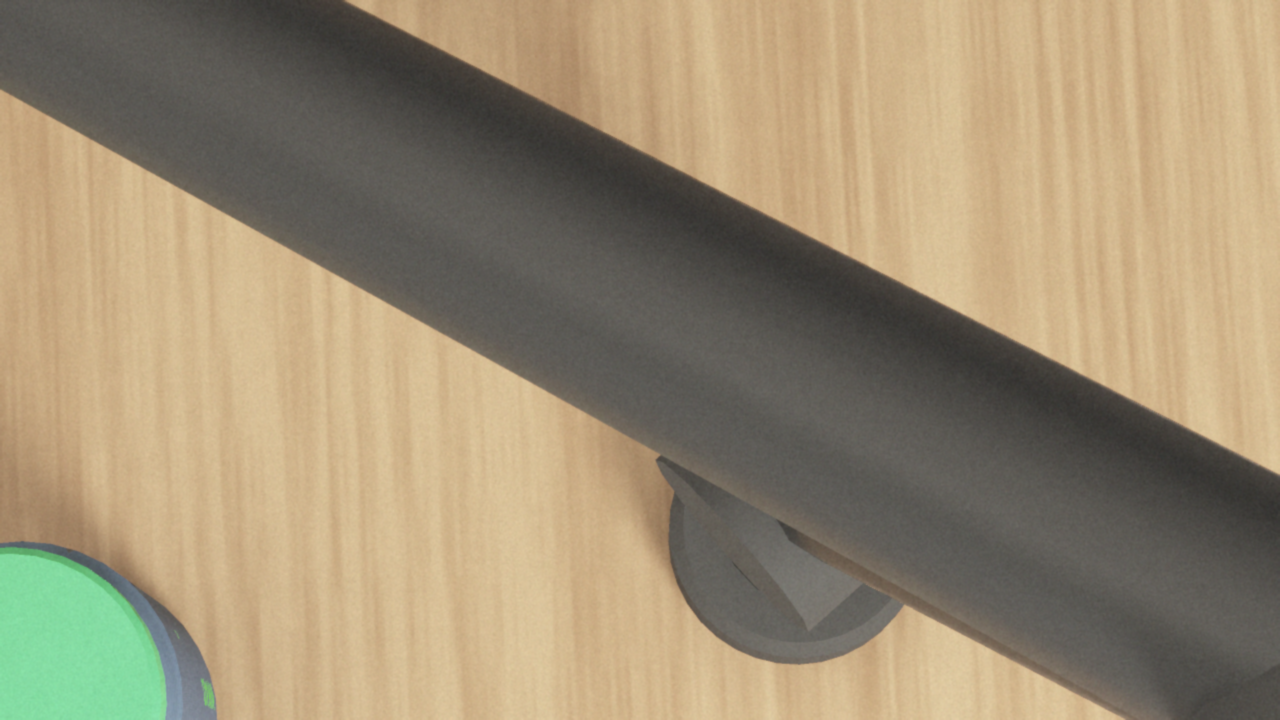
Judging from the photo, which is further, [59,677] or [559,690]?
[559,690]

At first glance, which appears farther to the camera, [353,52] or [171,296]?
[171,296]

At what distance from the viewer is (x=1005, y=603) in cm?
57.2

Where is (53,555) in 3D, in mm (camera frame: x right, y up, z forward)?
(-157, -52, 991)

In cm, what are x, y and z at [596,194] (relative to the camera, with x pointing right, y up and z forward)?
(-0.7, 2.7, 61.2)

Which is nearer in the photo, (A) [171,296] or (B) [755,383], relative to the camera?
(B) [755,383]

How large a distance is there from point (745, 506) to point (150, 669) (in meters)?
0.18

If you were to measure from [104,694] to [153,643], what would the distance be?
0.02 metres

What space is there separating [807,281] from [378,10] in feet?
1.80

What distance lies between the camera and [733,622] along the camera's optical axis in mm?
1061

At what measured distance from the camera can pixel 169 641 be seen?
1006 millimetres

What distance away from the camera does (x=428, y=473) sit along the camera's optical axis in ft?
3.62

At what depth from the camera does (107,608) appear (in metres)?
0.99

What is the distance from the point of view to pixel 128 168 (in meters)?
1.12

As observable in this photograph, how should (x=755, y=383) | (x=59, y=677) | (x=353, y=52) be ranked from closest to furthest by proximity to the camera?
(x=755, y=383), (x=353, y=52), (x=59, y=677)

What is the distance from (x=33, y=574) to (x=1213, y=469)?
0.49 m

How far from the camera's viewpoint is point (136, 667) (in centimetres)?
98.5

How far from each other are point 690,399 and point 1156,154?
1.793 ft

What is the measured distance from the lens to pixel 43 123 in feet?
3.67

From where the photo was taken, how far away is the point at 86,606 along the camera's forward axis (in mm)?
987

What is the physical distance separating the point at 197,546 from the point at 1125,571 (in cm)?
57.9

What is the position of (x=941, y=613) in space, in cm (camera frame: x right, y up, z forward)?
(6.2, -5.2, 76.6)

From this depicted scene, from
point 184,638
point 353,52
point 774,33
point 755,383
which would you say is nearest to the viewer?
point 755,383
